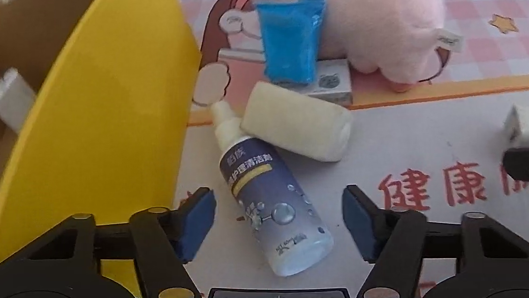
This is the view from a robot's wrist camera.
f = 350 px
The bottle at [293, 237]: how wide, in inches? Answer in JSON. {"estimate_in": 1.2}
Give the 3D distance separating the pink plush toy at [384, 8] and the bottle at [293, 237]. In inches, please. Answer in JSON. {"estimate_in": 5.3}
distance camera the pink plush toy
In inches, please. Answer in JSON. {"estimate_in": 7.5}
